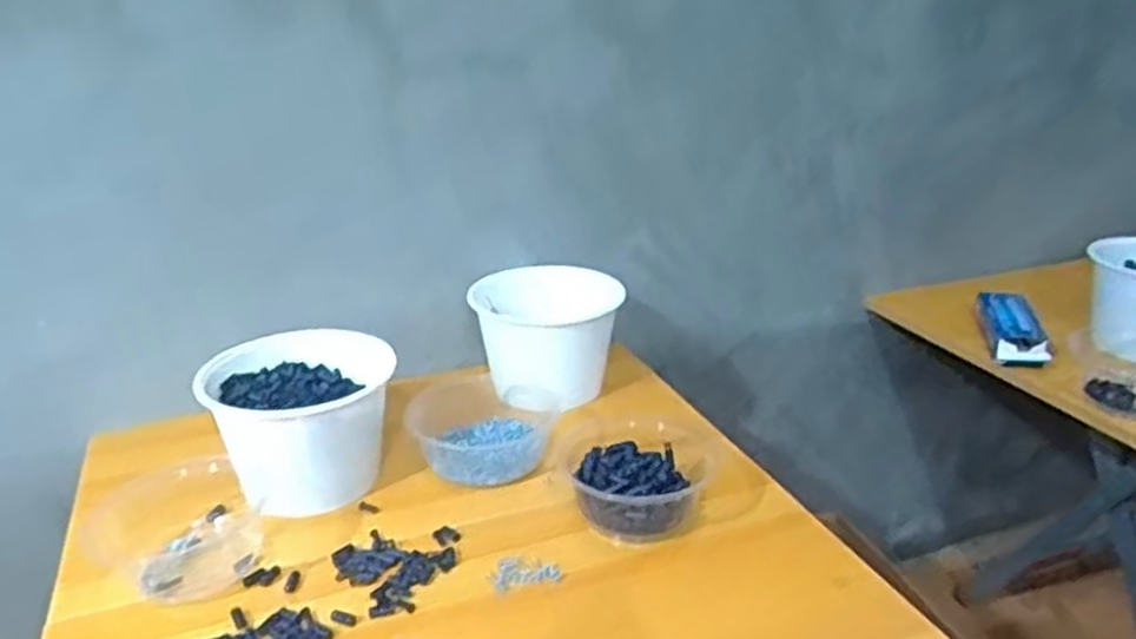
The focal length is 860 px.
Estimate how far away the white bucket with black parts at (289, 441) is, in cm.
75.6
